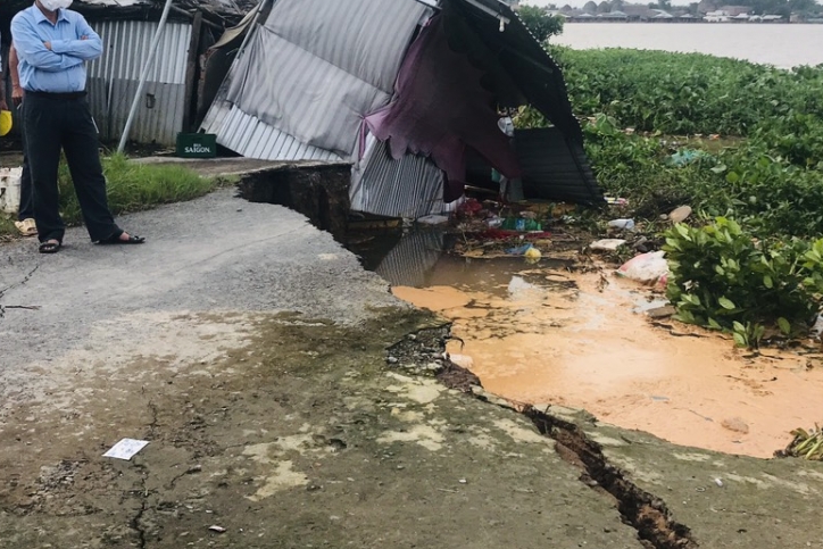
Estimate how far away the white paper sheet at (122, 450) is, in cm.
296.7
